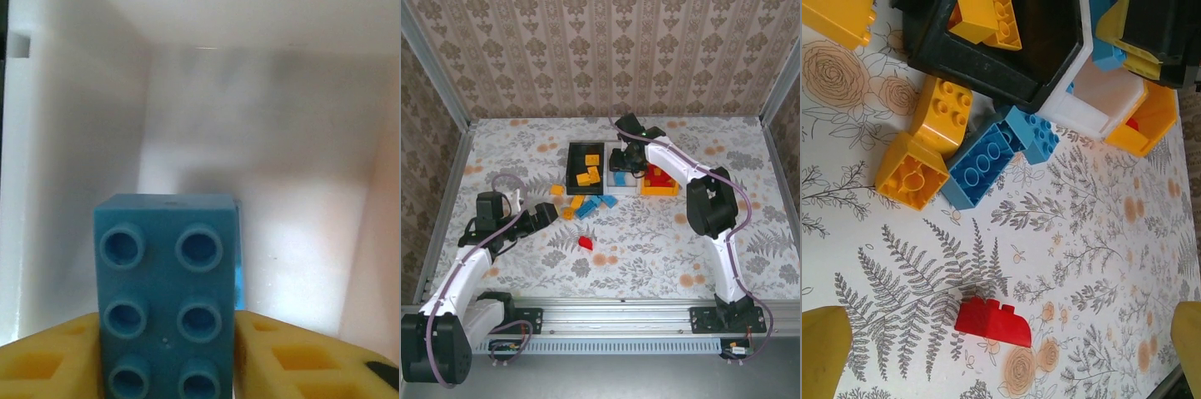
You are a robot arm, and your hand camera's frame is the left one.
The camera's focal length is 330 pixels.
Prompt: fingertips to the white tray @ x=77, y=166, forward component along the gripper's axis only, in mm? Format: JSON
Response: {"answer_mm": 38}

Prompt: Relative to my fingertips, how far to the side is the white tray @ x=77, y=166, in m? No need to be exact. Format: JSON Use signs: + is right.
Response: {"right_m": -0.03}

